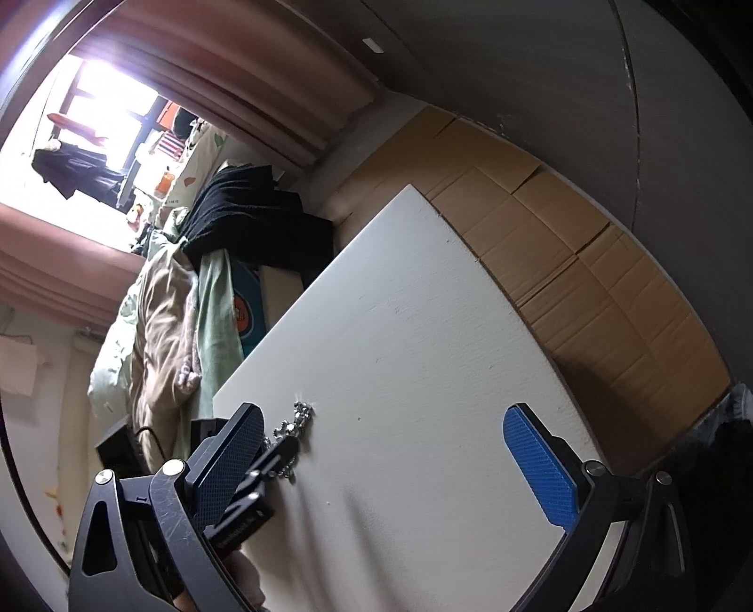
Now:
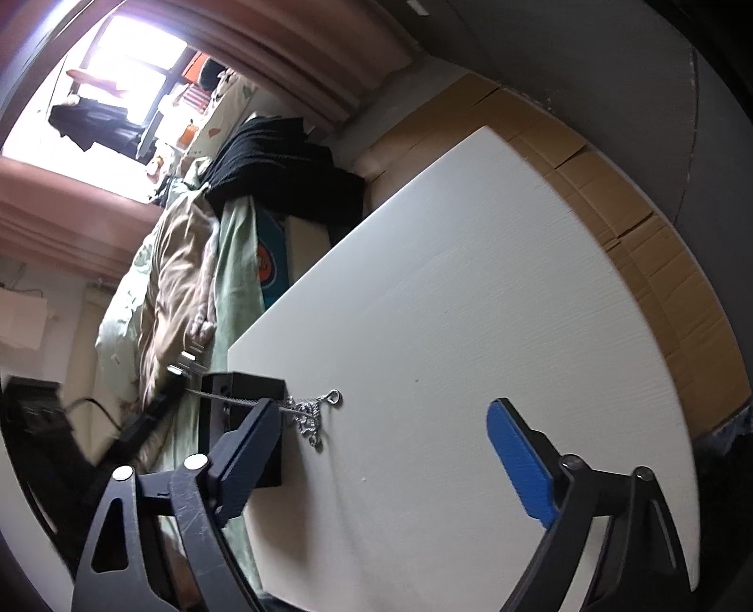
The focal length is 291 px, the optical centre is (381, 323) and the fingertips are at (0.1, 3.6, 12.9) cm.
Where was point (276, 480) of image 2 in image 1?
[269, 512]
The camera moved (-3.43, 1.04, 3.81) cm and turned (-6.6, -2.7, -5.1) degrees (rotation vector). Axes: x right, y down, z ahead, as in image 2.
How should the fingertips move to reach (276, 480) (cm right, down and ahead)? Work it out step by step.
Same point in image 1: (269, 512)
Lens distortion: too large to triangulate
Depth ~ 24.7 cm
Right of the camera ~ -10.5 cm
Down from the camera ~ 15.8 cm
Offset = (right, down, depth) - fingertips = (-10.5, 15.8, 24.7) - (0.1, 3.6, 12.9) = (-10.6, 12.2, 11.8) cm
Would the fingertips close on that exact spot? no
